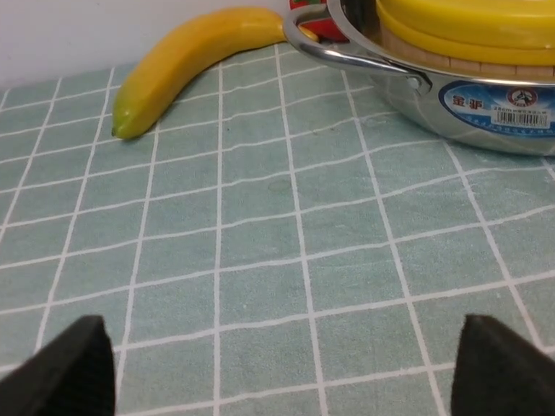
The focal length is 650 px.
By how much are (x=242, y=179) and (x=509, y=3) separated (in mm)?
177

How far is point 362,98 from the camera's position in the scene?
438mm

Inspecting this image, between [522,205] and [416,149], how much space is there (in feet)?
0.243

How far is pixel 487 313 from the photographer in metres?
0.288

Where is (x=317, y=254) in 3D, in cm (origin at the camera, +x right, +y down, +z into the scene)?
(2.0, 2.4, 33.6)

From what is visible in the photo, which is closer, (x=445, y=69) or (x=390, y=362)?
(x=390, y=362)

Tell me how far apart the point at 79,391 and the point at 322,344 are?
0.203 metres

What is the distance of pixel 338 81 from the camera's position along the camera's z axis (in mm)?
462

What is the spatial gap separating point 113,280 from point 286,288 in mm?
96

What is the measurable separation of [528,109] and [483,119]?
0.94 inches

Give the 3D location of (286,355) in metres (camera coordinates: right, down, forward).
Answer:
(0.004, 0.066, 0.291)

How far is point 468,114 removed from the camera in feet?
1.114

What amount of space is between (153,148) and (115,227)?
7.9cm

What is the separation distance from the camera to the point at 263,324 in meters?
0.308

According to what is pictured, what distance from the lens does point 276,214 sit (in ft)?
1.199

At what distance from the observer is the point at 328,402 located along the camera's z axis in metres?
0.270

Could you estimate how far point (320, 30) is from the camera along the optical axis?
0.427m

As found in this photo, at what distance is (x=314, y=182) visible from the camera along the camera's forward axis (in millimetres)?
380

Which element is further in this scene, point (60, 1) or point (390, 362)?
point (60, 1)

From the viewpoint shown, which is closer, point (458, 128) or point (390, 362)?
point (390, 362)

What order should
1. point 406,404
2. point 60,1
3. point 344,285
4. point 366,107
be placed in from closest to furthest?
point 406,404 < point 344,285 < point 366,107 < point 60,1

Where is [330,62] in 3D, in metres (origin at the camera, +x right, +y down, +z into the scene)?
(0.028, -0.077, 0.344)

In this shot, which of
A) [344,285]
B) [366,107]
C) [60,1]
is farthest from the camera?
[60,1]
